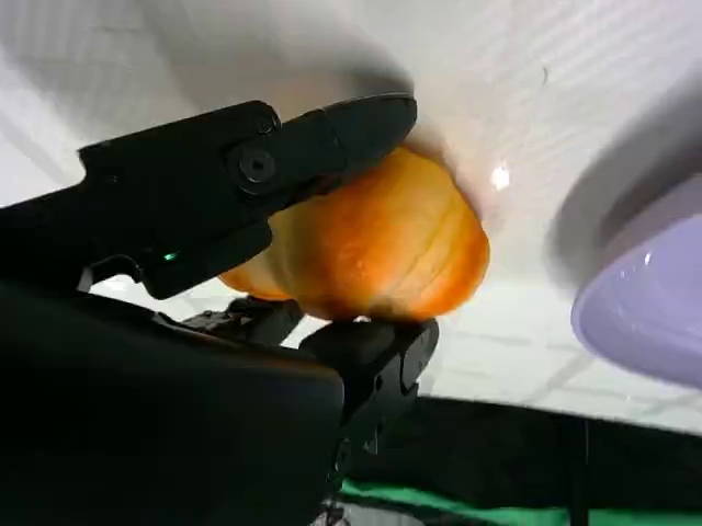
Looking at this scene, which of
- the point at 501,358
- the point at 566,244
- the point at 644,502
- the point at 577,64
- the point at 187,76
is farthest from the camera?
the point at 644,502

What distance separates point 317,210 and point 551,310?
150 mm

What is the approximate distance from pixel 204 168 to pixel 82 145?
0.12m

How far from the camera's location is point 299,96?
0.12m

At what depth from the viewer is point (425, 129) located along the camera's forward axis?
12.4 centimetres

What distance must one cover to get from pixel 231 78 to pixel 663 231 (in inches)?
4.62

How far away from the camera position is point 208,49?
0.370 feet

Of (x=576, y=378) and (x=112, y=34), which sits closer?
(x=112, y=34)

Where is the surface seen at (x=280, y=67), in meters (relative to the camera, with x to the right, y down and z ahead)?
(-0.019, -0.053, 0.114)

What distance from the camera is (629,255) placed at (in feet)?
0.37

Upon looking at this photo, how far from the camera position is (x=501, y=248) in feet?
0.56

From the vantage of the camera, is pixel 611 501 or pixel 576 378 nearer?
pixel 576 378

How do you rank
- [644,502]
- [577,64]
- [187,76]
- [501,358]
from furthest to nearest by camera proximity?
[644,502] > [501,358] > [187,76] > [577,64]

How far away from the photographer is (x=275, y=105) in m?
0.12

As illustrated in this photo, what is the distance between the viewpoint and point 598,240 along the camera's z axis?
15.4cm

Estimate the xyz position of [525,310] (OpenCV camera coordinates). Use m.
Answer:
(0.088, 0.022, 0.216)

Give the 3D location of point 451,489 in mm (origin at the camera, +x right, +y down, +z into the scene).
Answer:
(144, 321, 616)

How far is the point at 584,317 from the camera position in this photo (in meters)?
0.15

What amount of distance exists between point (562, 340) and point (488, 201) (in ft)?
0.45

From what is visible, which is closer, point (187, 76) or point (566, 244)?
point (187, 76)

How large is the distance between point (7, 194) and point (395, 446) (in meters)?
0.57

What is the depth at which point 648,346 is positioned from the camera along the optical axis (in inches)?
7.31

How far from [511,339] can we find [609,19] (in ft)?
0.64
